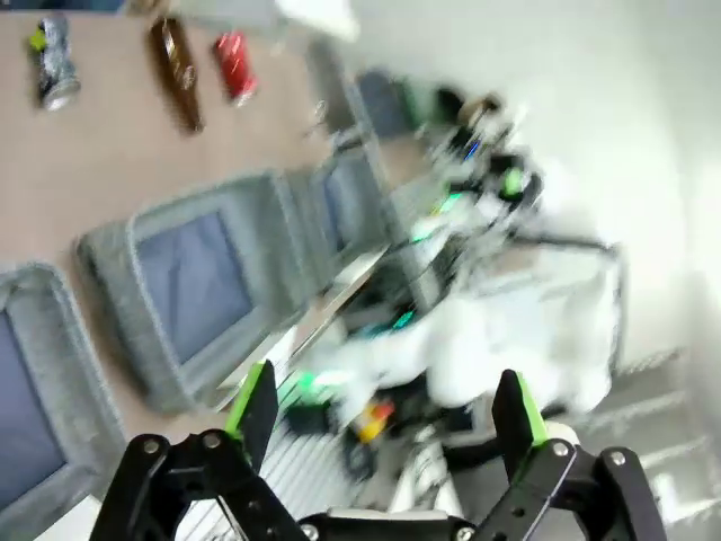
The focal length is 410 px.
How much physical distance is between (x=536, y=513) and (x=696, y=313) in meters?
3.707

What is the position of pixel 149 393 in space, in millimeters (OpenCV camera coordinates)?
(-232, 129, 395)

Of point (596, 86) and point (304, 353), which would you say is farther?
point (596, 86)

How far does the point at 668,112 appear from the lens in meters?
2.306

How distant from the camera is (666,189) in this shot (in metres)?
2.583

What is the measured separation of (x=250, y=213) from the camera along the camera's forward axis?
1.923 ft

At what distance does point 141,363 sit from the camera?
1.221 ft

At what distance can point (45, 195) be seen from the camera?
1.122 ft

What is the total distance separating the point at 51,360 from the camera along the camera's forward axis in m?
0.298

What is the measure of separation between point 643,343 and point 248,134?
3.714 metres

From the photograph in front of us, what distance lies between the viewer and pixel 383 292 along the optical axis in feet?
7.388

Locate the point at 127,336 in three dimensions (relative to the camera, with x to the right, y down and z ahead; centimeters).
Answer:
(-23.4, 6.0, 36.3)

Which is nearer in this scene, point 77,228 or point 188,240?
point 77,228

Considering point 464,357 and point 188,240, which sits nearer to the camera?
point 188,240

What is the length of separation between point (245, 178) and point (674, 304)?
12.164ft

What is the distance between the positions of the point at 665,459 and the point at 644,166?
2.285 m

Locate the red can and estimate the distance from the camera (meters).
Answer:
[232,64], 0.628 meters

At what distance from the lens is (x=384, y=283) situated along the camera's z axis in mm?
2256
